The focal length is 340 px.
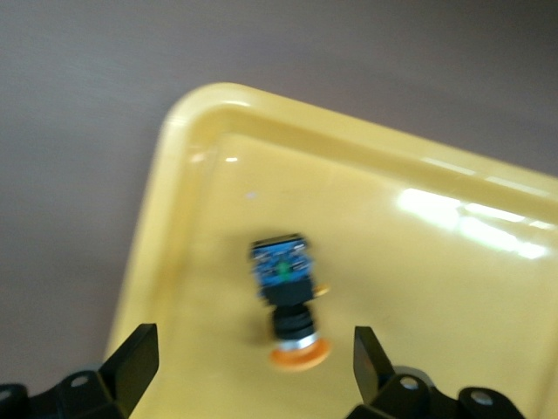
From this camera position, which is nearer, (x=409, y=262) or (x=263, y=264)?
(x=263, y=264)

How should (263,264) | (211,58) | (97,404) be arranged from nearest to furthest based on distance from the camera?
(97,404)
(263,264)
(211,58)

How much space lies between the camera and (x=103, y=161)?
21.9 cm

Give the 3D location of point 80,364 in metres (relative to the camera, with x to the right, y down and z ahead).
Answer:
(-0.138, 0.105, 0.229)

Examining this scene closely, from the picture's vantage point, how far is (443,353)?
247 millimetres

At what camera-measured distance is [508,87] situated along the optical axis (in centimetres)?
23.3

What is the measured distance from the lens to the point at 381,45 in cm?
22.4

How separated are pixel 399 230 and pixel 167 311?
166mm

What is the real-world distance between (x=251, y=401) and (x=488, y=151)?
0.244 meters

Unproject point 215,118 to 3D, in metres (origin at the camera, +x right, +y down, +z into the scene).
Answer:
(-0.039, -0.056, 0.203)

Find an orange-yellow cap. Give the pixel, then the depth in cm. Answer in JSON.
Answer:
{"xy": [301, 355], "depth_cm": 19.7}

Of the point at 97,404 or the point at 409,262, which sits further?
the point at 409,262

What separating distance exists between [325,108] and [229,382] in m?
0.201

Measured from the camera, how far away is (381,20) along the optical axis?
22.3 cm

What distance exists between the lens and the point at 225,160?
223mm

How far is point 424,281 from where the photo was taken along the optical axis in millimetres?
240

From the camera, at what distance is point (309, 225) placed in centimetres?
23.1

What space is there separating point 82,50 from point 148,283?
0.153m
